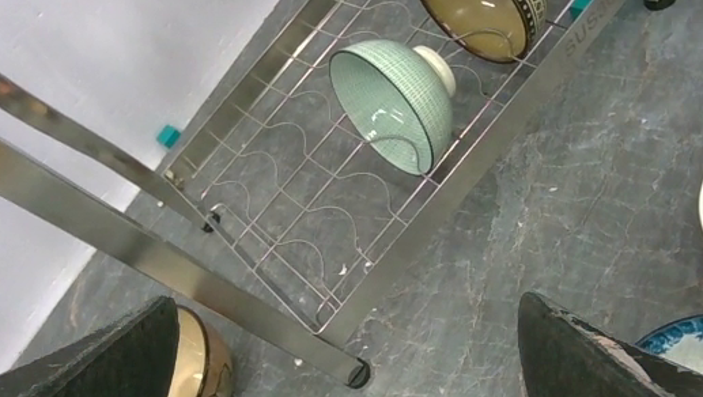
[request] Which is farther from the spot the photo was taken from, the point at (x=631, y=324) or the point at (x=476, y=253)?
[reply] the point at (x=476, y=253)
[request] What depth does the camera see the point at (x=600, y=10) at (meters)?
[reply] about 0.416 m
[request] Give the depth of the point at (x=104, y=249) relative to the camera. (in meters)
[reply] about 0.281 m
